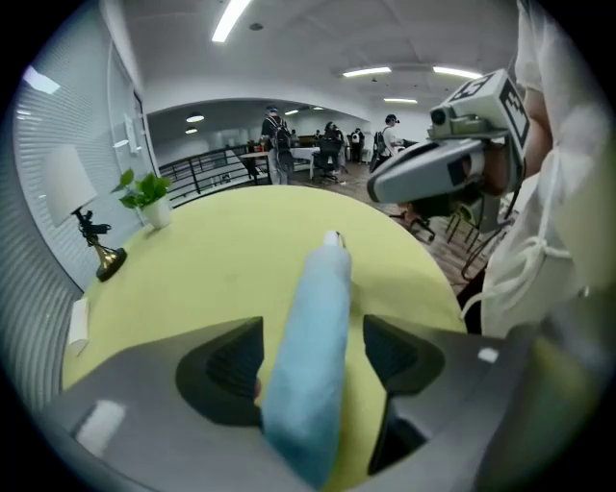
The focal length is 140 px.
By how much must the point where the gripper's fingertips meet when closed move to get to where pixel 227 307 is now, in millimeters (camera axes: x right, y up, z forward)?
(-132, -40, 78)

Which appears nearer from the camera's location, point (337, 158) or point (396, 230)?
point (396, 230)

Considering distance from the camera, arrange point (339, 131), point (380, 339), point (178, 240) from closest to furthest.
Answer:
point (380, 339) → point (178, 240) → point (339, 131)

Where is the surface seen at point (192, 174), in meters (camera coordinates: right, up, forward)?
(-2.571, 1.552, 2.454)

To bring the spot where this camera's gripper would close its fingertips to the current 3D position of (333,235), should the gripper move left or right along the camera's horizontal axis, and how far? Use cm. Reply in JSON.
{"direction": "right", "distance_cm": 3.4}

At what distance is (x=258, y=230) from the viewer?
347 millimetres

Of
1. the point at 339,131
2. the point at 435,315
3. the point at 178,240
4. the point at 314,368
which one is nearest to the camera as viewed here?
the point at 314,368

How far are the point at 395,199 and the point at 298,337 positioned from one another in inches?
5.90

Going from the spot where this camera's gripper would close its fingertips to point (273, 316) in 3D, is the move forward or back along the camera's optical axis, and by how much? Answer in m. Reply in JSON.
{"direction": "forward", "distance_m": 0.073}

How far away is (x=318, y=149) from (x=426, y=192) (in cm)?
360.4

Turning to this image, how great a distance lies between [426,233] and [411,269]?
1975mm

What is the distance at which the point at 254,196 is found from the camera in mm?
535

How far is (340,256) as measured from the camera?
20.0cm

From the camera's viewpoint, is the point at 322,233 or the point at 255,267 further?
the point at 322,233

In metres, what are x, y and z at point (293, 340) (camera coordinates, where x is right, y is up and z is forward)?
(-0.018, -0.093, 0.126)

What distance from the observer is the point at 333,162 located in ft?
9.56

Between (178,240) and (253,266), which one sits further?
(178,240)

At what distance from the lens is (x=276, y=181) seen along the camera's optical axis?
2533 millimetres

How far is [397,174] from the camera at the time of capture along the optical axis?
0.09 metres

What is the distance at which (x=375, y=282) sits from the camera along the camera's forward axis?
0.23m

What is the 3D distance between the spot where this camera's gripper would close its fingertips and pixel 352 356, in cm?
9.5

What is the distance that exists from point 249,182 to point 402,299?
402.3 centimetres

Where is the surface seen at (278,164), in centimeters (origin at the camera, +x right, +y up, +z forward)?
(-56.0, 139.1, 227.5)

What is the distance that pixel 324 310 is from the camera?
0.14m

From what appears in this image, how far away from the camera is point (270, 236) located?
325mm

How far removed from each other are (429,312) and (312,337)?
192mm

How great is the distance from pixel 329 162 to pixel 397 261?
3216 millimetres
